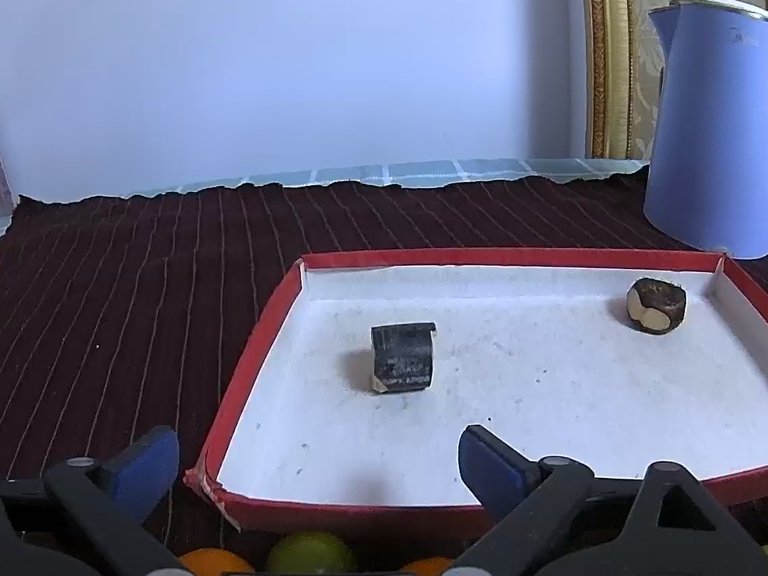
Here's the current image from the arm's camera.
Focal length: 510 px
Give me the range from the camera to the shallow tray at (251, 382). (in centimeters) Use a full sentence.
From the viewpoint of this photo, the shallow tray at (251, 382) is 24.6 centimeters away.
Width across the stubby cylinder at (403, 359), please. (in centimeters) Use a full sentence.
The width across the stubby cylinder at (403, 359) works out to 2.9 centimeters.
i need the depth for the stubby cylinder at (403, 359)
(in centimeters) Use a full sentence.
The stubby cylinder at (403, 359) lies at roughly 24.3 centimeters from the camera.
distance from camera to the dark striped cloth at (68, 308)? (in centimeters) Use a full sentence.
The depth of the dark striped cloth at (68, 308) is 38.5 centimeters.
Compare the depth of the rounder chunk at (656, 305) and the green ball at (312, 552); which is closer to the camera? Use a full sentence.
Of the rounder chunk at (656, 305) and the green ball at (312, 552), the shallower in depth is the green ball.
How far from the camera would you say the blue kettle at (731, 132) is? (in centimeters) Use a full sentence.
The camera sees the blue kettle at (731, 132) at a depth of 30.6 centimeters.
